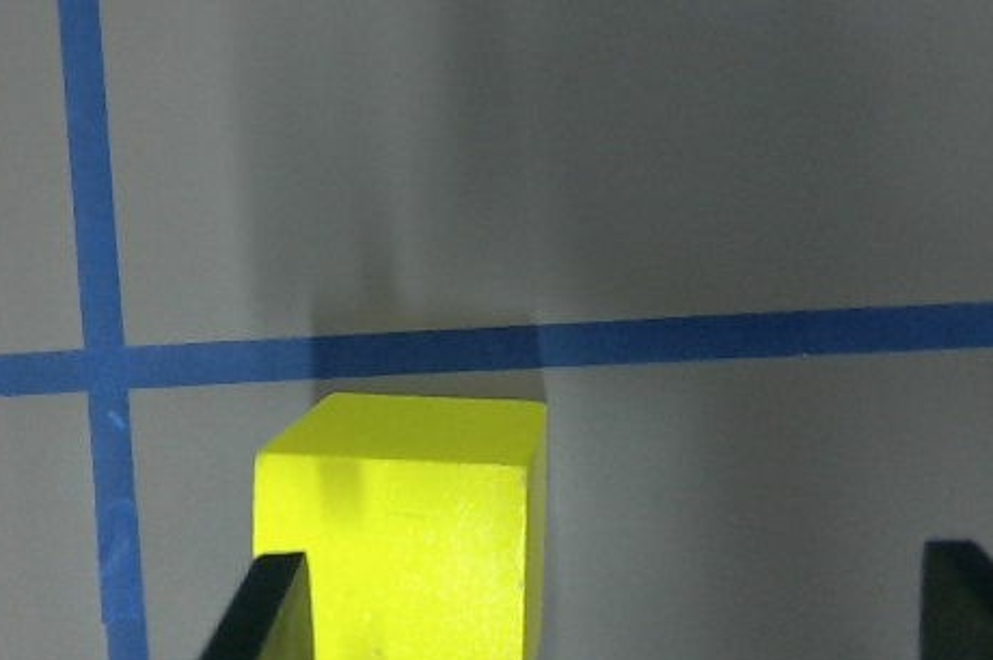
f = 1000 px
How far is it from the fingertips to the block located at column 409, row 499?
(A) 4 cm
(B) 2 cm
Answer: (A) 4 cm
